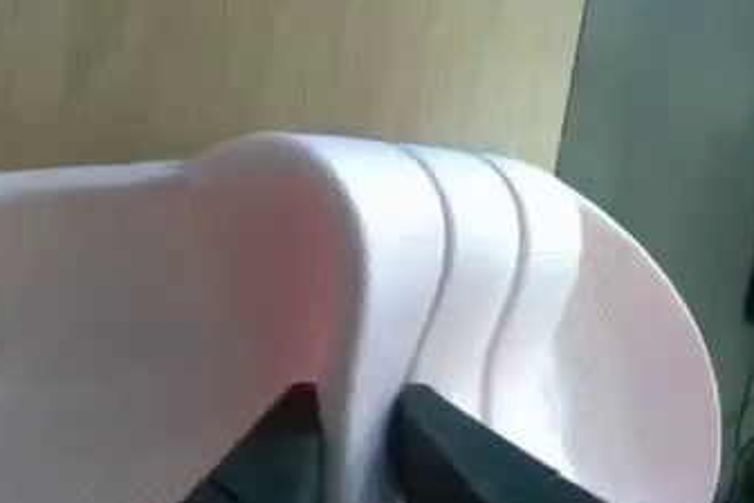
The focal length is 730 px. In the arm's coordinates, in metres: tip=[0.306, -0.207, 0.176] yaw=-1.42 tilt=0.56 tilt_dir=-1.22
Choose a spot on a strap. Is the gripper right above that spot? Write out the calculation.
Strap: pixel (355, 317)
Going straight down, the gripper lands at: (281, 361)
Error right in the image ≈ -0.004 m
Error up in the image ≈ 0.016 m
Image right, in the arm's axes = (cos(yaw), sin(yaw)) = (cos(-1.42), sin(-1.42)) = (0.150, -0.989)
Image up, in the arm's axes = (-sin(yaw), cos(yaw)) = (0.989, 0.150)
Move = error right · image right + error up · image up = -0.004 · (0.150, -0.989) + 0.016 · (0.989, 0.150) = (0.015, 0.006) m
New position = tip + move = (0.306, -0.207) + (0.015, 0.006) = (0.321, -0.201) m
Distance to move = √(0.015² + 0.006²) = 0.016 m
Lined up (within 0.02 m)? 0.016 < 0.02, so yes
